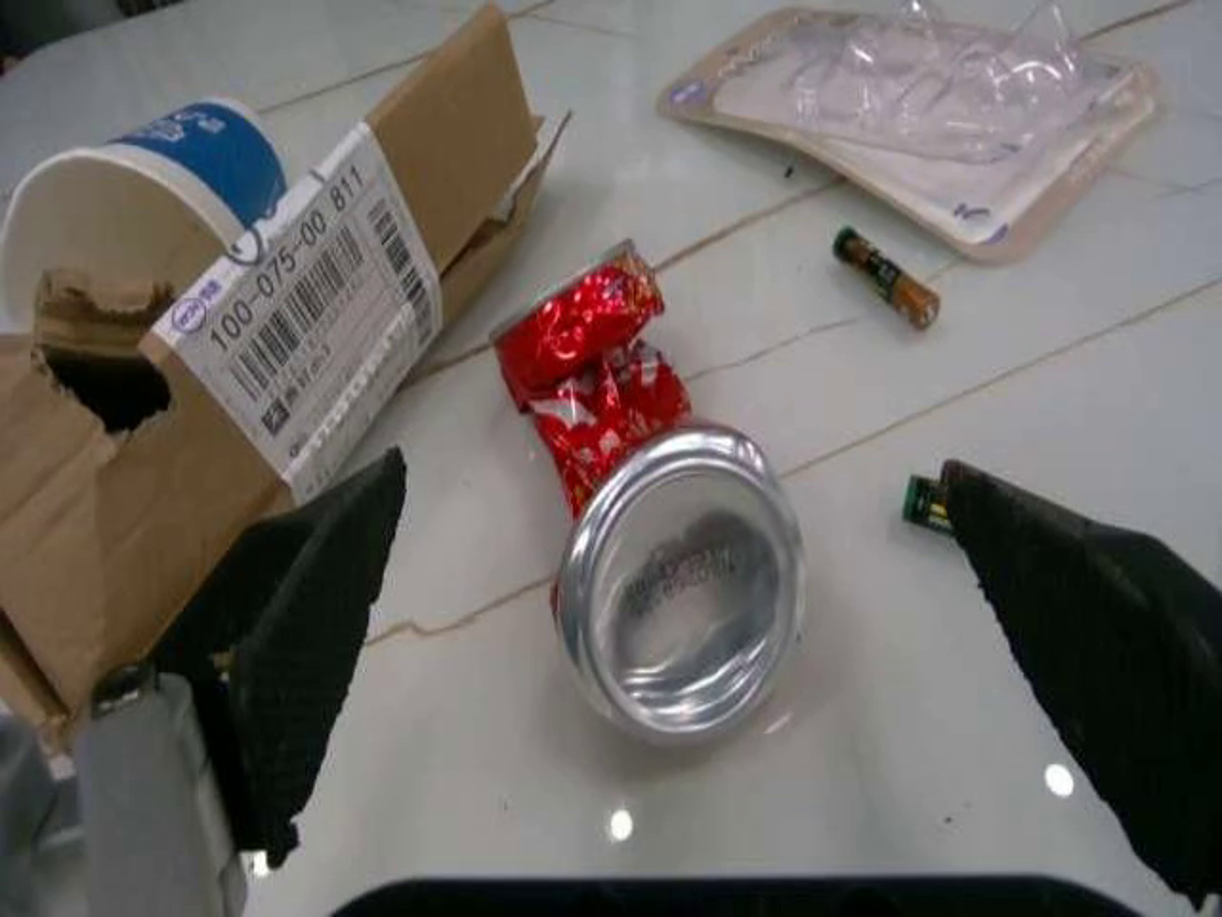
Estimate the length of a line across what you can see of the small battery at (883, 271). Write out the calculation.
True size ≈ 4.2 cm
Edge pixels: (839, 231), (935, 319)
Size in pixels = √((935 − 839)² + (319 − 231)²) = 130 px
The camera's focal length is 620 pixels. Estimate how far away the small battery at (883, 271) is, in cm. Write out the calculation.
Distance = focal length × true size ÷ size in pixels = 620 × 4.2 ÷ 130 = 20.0 cm
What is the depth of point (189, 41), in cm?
62.2
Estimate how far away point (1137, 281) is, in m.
0.195
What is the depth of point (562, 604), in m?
0.131
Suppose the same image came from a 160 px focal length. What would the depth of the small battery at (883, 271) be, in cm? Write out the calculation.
Distance = focal length × true size ÷ size in pixels = 160 × 4.2 ÷ 130 = 5.2 cm
